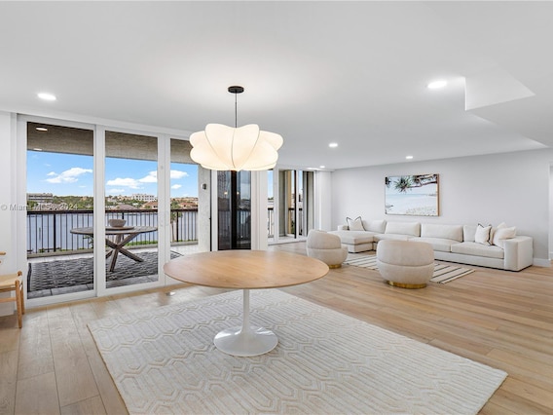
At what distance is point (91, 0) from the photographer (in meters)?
1.48

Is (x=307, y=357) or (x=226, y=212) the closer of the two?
(x=307, y=357)

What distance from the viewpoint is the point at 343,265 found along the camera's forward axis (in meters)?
5.83

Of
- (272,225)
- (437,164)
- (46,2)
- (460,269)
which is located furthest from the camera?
(272,225)

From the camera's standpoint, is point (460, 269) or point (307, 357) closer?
point (307, 357)

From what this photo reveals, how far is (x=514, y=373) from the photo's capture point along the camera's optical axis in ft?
7.14

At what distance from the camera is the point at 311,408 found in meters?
1.75

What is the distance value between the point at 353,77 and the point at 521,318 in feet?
10.2

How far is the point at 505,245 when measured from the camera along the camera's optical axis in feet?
17.9

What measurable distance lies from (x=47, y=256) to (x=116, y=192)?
9.34ft

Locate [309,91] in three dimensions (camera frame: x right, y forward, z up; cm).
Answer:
(31, 284, 113)

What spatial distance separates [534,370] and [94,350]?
3424 mm

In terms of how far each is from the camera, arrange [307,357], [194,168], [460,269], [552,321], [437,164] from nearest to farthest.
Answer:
1. [307,357]
2. [552,321]
3. [194,168]
4. [460,269]
5. [437,164]

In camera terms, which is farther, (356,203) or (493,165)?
(356,203)

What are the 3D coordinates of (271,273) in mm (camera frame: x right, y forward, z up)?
(-45, 2250, -509)

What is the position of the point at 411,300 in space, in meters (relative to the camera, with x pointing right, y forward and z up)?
(1.71, 3.78, -1.18)

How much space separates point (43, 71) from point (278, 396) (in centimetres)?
304

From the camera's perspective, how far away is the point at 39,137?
429cm

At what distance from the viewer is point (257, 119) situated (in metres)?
3.83

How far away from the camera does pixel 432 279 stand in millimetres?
4828

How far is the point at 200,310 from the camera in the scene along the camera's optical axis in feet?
10.8

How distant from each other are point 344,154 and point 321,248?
7.92 ft

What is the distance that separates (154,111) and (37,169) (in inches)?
70.3
